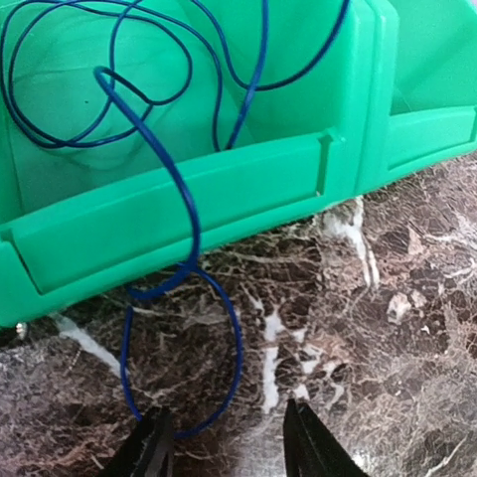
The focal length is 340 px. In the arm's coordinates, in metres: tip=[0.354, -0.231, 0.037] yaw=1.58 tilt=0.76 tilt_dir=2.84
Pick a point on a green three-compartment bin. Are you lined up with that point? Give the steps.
Green three-compartment bin: pixel (27, 229)
Where the gripper would land if lowered straight down: (211, 407)
Gap right in the picture ≈ -0.055 m
Gap up in the picture ≈ 0.048 m
Picture right, in the arm's axes = (cos(yaw), sin(yaw)) = (cos(1.58), sin(1.58)) = (-0.009, 1.000)
Picture up, in the arm's axes = (-sin(yaw), cos(yaw)) = (-1.000, -0.009)
Move = gap right * picture right + gap up * picture up = -0.055 * (-0.009, 1.000) + 0.048 * (-1.000, -0.009) = (-0.048, -0.055) m
Target = tip + move = (0.354, -0.231) + (-0.048, -0.055) = (0.306, -0.286) m
Length of the move = sqrt((-0.048)^2 + (-0.055)^2) = 0.073 m
Lined up (within 0.02 m)? 0.073 >= 0.02, so no
